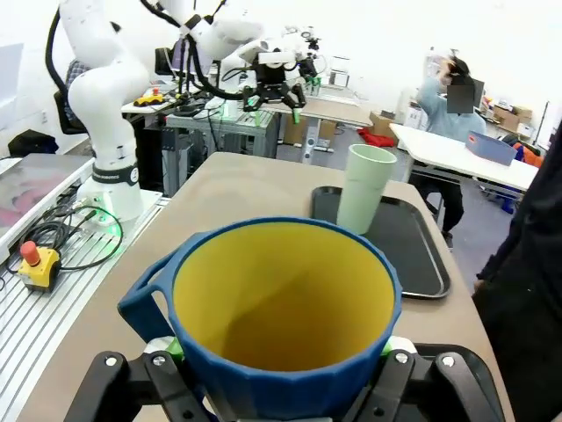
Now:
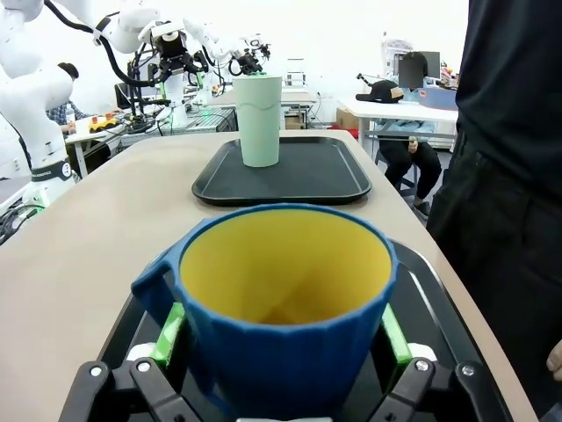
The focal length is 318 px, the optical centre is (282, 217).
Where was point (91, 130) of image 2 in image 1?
[136, 104]
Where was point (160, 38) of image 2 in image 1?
[264, 64]
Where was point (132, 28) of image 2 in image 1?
[227, 37]
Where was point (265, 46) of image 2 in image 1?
[315, 40]
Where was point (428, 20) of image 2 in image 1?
[476, 45]
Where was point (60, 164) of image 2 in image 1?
[128, 169]
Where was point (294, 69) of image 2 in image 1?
[339, 67]
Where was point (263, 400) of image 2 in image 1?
on the gripper
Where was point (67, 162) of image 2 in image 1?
[135, 166]
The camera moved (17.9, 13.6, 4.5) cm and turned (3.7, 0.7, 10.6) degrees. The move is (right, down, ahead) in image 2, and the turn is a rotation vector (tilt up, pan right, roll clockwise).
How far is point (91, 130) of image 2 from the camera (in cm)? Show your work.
Match in image 1: (136, 104)
Lens distortion: too large to triangulate
Depth by eye ≈ 170.3 cm
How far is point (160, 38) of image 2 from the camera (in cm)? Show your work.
Match in image 1: (264, 64)
Lens distortion: too large to triangulate
Depth by eye ≈ 63.4 cm
